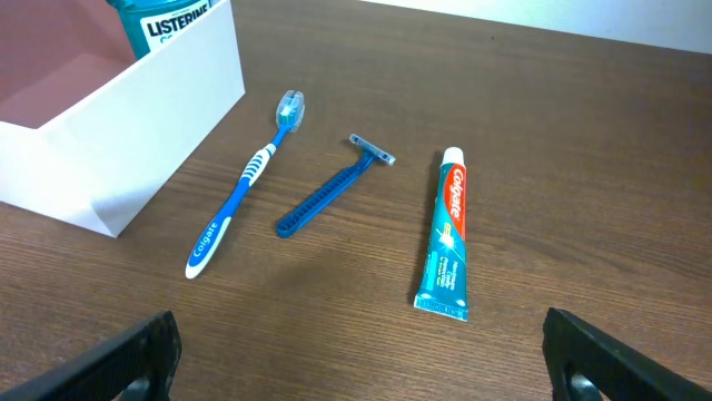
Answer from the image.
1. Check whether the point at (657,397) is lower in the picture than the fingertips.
yes
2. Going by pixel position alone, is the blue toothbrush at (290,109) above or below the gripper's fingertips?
above
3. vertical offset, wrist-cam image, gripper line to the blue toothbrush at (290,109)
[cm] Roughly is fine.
1 cm up
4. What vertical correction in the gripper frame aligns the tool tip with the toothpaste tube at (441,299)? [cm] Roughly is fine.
8 cm down
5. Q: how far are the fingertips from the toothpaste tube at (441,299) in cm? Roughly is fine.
15 cm
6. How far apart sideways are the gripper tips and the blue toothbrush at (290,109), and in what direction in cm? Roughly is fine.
6 cm left
